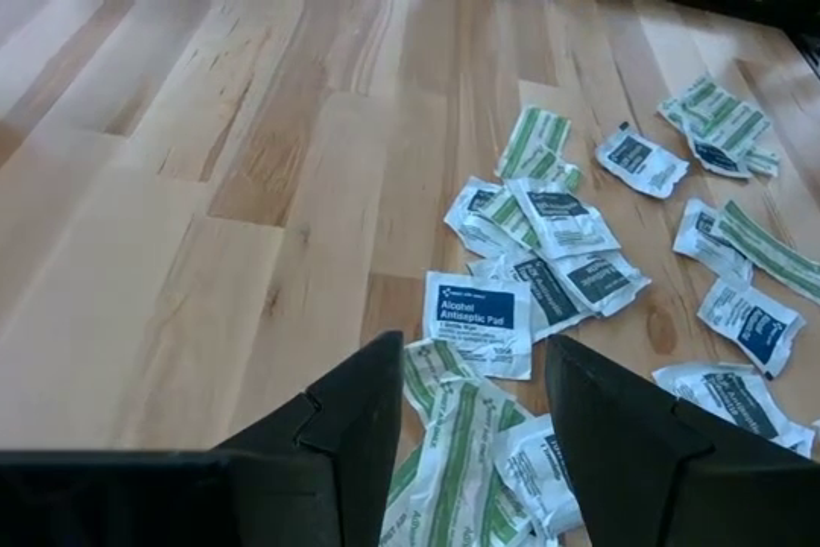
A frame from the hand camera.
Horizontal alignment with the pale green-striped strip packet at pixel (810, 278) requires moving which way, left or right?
Right.
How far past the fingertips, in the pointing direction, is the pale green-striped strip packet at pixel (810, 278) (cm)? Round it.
19 centimeters.
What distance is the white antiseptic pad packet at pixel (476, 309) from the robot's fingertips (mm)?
126 millimeters.
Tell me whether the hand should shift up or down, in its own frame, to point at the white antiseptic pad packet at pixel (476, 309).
Down.
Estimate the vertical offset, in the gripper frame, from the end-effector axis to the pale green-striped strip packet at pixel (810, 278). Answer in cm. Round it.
Down by 5 centimeters.
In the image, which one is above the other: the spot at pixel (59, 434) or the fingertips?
The fingertips.
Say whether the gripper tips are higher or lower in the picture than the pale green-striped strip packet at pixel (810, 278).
Lower.
